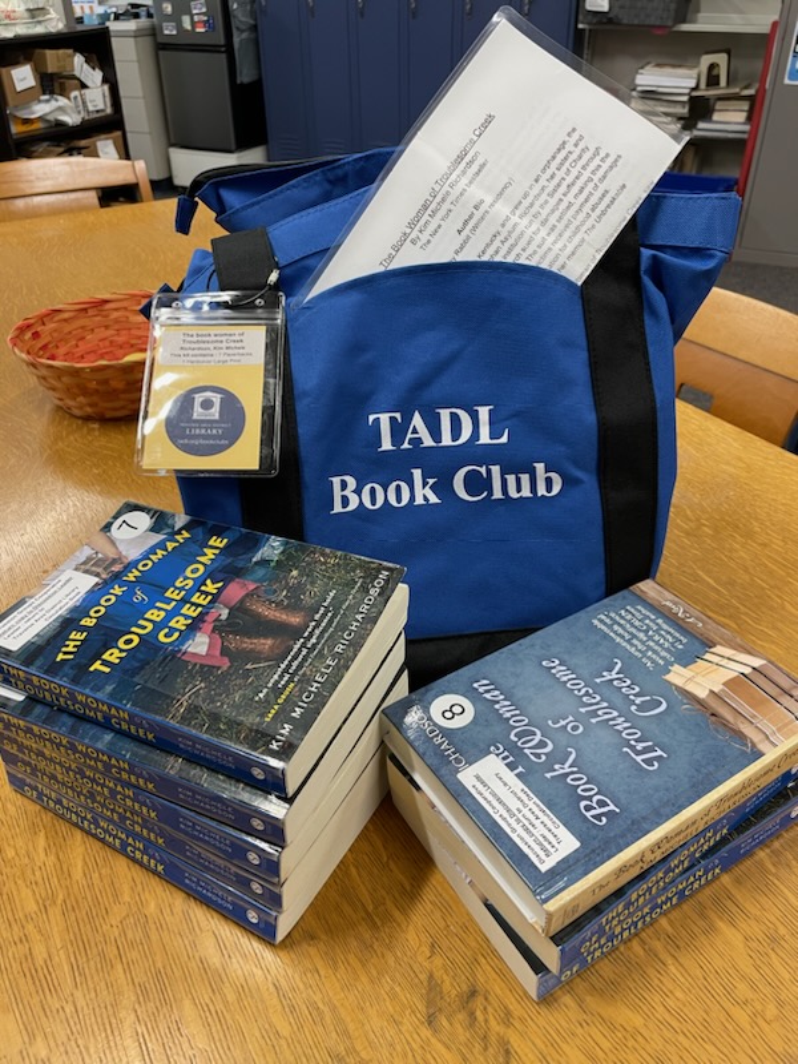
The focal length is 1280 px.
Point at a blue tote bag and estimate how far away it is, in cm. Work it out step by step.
Location: (468, 404)
Endpoints: (185, 289), (672, 468)
Apparent size = sqrt((672 - 185)^2 + (468 - 289)^2) = 519 px
Actual size: about 36.7 cm
Distance = focal length * actual size / apparent size = 1280 * 36.7 / 519 = 90.5 cm
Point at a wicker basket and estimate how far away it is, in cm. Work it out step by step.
Location: (88, 353)
Endpoints: (9, 335), (142, 366)
Apparent size = sqrt((142 - 9)^2 + (366 - 335)^2) = 137 px
Actual size: about 13.6 cm
Distance = focal length * actual size / apparent size = 1280 * 13.6 / 137 = 127.1 cm
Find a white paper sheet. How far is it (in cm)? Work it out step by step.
Location: (508, 172)
Endpoints: (311, 281), (641, 116)
Apparent size = sqrt((641 - 311)^2 + (281 - 116)^2) = 369 px
Actual size: about 26.3 cm
Distance = focal length * actual size / apparent size = 1280 * 26.3 / 369 = 91.2 cm
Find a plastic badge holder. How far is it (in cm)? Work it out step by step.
Location: (213, 385)
Endpoints: (198, 475), (228, 291)
Apparent size = sqrt((228 - 198)^2 + (475 - 291)^2) = 186 px
Actual size: about 13.4 cm
Distance = focal length * actual size / apparent size = 1280 * 13.4 / 186 = 92.2 cm
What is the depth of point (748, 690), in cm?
81.3
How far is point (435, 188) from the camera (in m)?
0.92
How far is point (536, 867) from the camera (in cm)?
72.1
